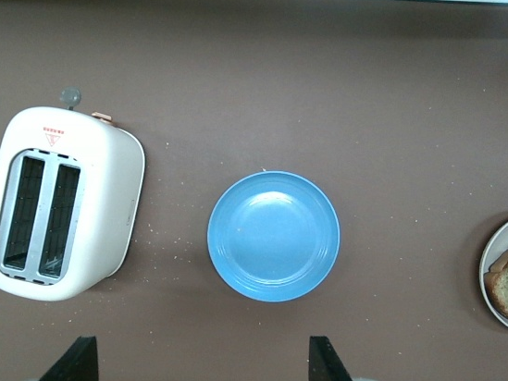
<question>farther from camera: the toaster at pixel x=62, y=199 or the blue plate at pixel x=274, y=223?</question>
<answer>The blue plate.</answer>
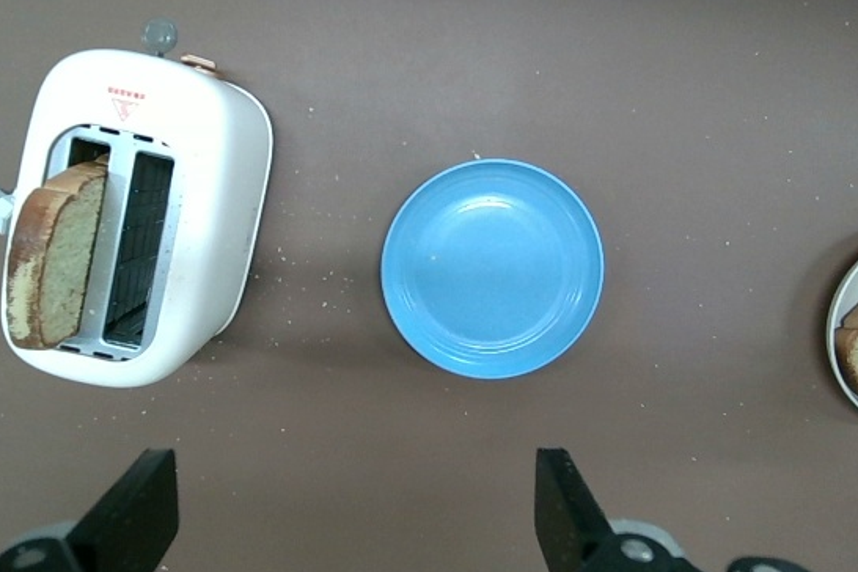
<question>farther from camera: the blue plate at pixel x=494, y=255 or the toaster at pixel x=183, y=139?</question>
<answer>The blue plate.</answer>
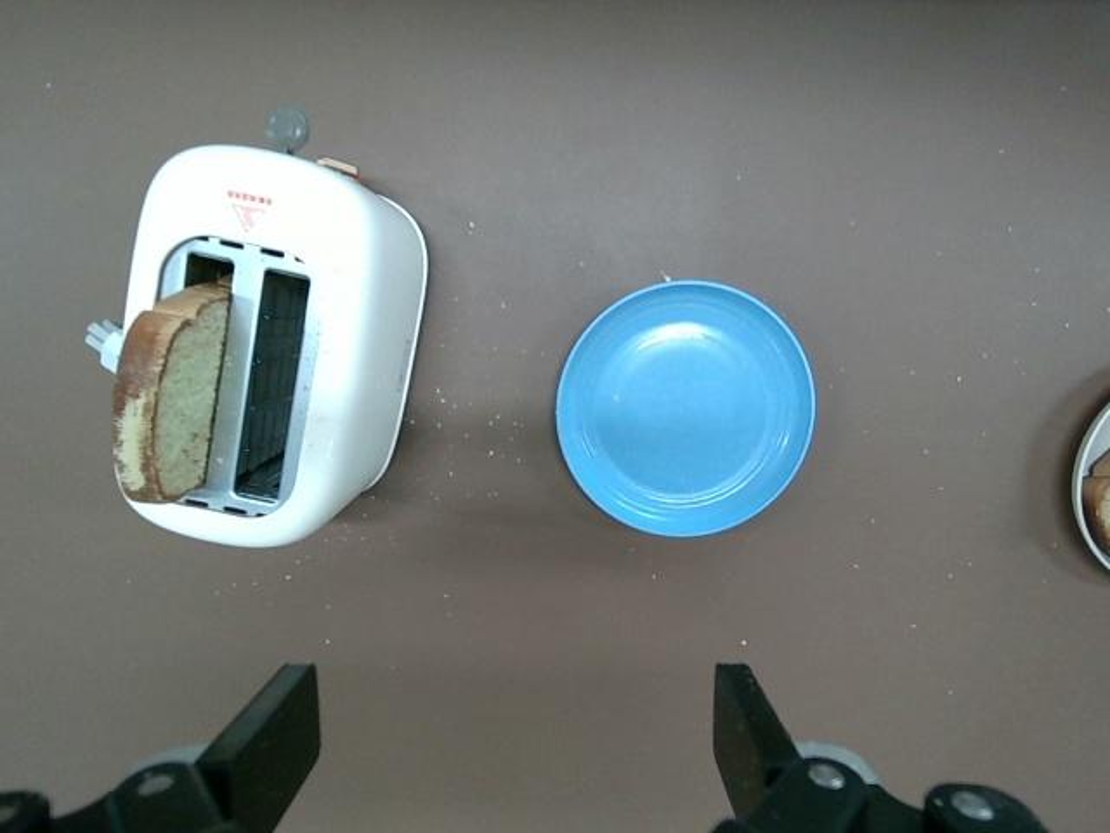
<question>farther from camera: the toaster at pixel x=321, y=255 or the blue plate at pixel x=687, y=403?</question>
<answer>The blue plate.</answer>
